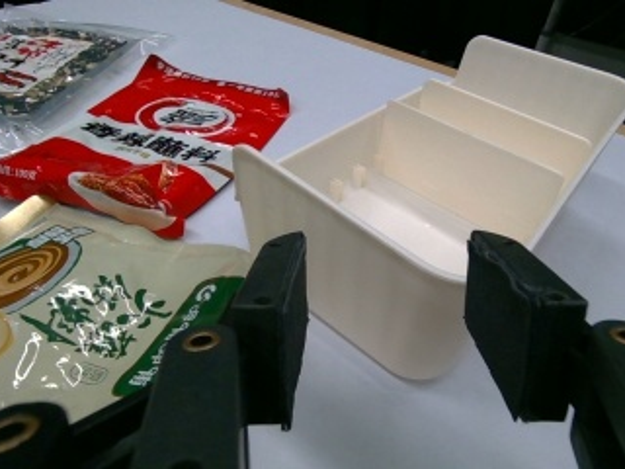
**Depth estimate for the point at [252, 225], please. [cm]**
21.7 centimetres

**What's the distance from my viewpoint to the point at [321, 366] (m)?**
0.210 metres

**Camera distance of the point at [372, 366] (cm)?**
20.9 centimetres

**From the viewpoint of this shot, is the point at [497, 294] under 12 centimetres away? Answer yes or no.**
Yes

